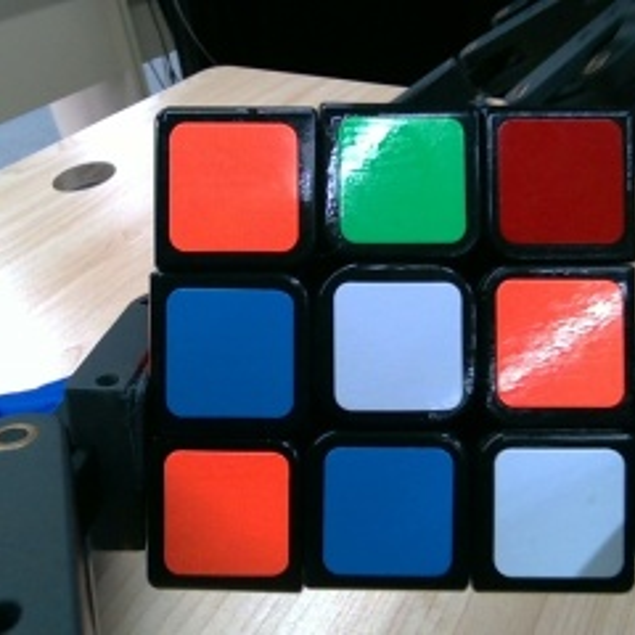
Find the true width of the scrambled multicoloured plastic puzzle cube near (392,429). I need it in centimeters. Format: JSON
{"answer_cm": 6.0}
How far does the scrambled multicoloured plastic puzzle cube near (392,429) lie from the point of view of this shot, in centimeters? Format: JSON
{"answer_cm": 7.3}
